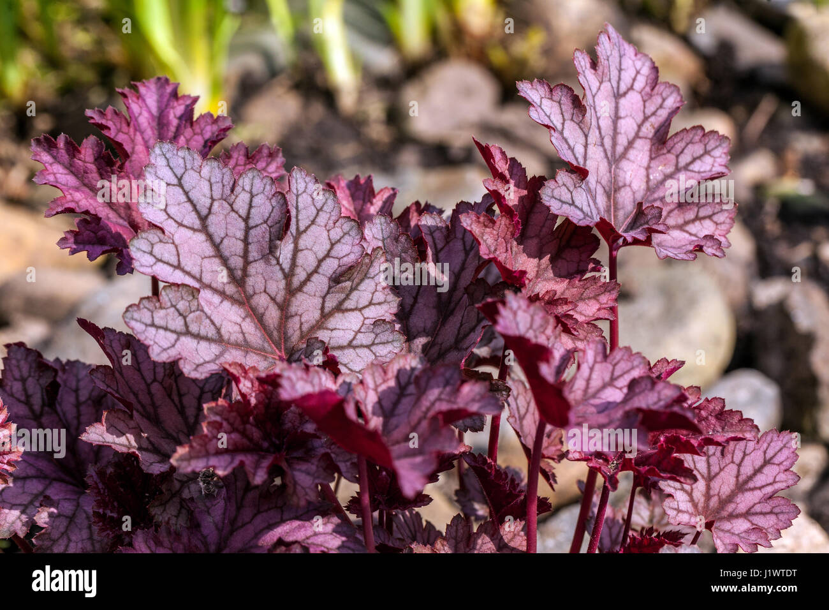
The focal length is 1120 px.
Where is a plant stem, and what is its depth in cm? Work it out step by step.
Pixel: (593, 475)
Endpoints: (588, 552), (618, 245)
Apparent size = √((618 − 588)² + (552 − 245)²) = 308 px
Actual size ≈ 10.5 cm
Distance = focal length × actual size ÷ apparent size = 1120 × 10.5 ÷ 308 = 38.2 cm
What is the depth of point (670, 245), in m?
0.379
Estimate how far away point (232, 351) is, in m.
0.351
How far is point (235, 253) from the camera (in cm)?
35.4
